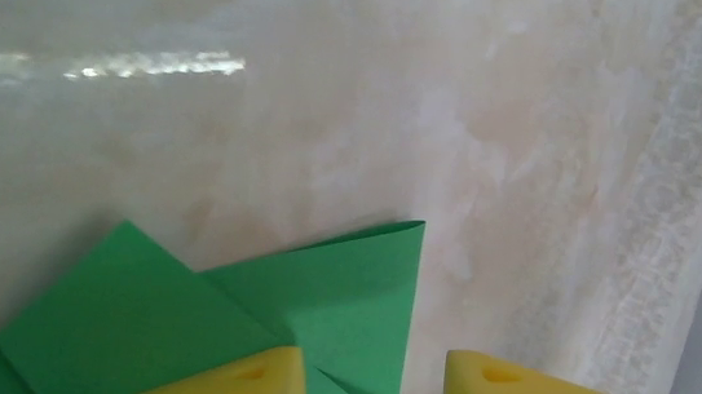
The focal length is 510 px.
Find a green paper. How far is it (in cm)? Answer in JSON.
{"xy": [334, 297], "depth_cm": 9.3}
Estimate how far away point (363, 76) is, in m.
0.088
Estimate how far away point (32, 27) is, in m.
0.052
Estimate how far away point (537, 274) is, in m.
0.173
